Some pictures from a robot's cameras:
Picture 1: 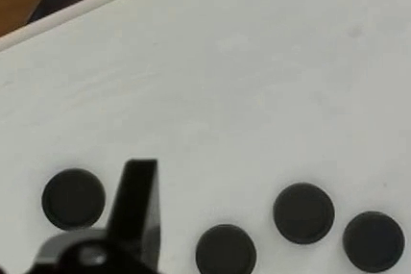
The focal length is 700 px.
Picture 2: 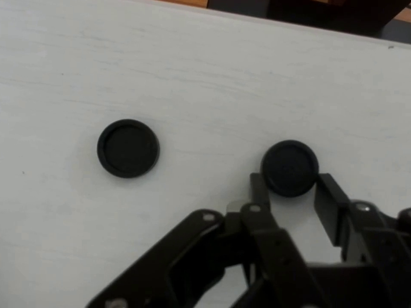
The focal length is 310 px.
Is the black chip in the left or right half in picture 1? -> right
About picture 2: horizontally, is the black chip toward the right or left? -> left
